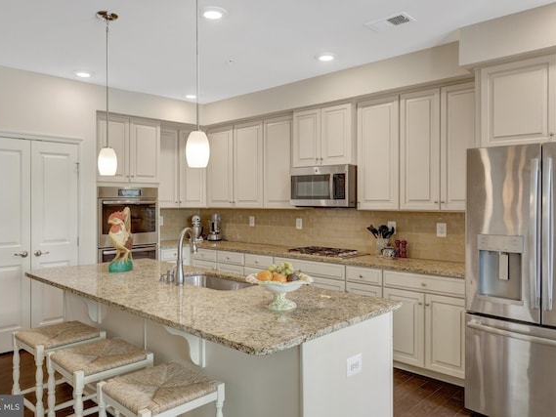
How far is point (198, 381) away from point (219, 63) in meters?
2.87

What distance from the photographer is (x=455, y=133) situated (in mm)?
3548

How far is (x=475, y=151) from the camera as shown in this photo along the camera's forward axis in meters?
2.82

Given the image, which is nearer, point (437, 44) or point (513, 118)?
point (513, 118)

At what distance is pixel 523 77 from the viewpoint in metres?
2.89

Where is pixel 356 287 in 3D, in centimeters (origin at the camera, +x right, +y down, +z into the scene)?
(68, 69, 379)

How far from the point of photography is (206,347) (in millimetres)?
2168

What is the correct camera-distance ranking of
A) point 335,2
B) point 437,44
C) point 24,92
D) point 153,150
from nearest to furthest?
point 335,2, point 437,44, point 24,92, point 153,150

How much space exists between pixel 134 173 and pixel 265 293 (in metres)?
3.06

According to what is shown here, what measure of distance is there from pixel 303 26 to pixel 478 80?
1.30 meters

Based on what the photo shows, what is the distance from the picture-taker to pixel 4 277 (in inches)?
156

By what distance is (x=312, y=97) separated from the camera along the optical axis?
4384 millimetres

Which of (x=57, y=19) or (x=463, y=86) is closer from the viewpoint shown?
(x=57, y=19)

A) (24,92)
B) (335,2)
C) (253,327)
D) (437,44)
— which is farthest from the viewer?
(24,92)

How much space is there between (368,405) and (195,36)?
274 cm

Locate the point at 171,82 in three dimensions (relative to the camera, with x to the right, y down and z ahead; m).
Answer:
(-1.12, -1.32, 4.51)

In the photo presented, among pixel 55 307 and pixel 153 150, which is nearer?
pixel 55 307

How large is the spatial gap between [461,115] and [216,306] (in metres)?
2.56

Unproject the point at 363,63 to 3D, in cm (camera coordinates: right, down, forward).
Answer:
(77, -131, 394)

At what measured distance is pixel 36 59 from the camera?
3723mm

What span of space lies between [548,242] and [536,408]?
997mm

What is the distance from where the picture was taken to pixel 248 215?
223 inches

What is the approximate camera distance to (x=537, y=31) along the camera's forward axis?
2.76m
